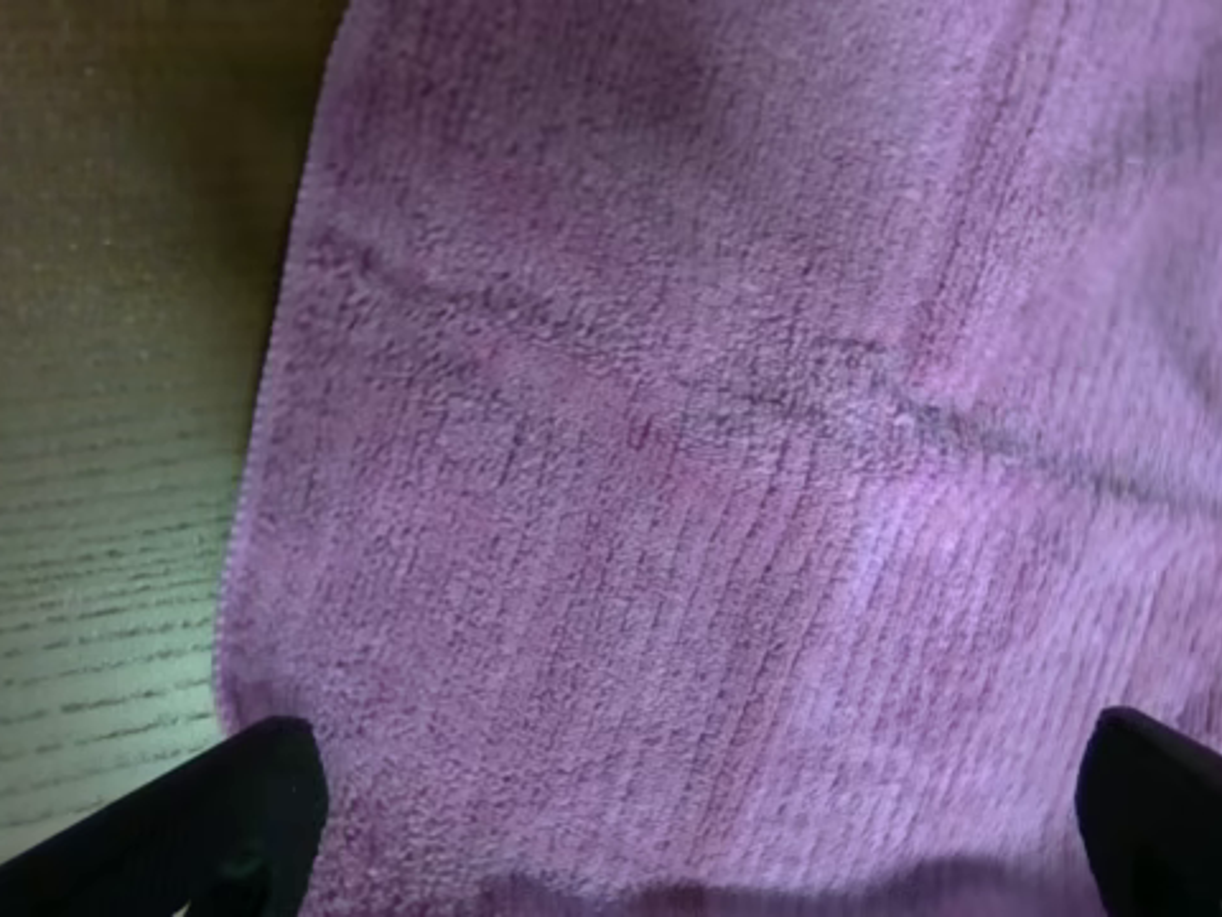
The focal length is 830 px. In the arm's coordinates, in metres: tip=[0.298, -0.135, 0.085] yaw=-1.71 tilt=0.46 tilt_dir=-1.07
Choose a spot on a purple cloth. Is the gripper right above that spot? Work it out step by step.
Purple cloth: pixel (808, 380)
Going straight down, the gripper lands at: (522, 534)
Error right in the picture ≈ 0.067 m
Error up in the picture ≈ 0.033 m
Picture right, in the arm's axes = (cos(yaw), sin(yaw)) = (cos(-1.71), sin(-1.71)) = (-0.139, -0.990)
Picture up, in the arm's axes = (-sin(yaw), cos(yaw)) = (0.990, -0.139)
Move = error right × picture right + error up × picture up = 0.067 × (-0.139, -0.990) + 0.033 × (0.990, -0.139) = (0.023, -0.071) m
Target = tip + move = (0.298, -0.135) + (0.023, -0.071) = (0.321, -0.206) m
Length of the move = √(0.023² + (-0.071)²) = 0.075 m
Lined up (within 0.02 m)? 0.075 ≥ 0.02, so no
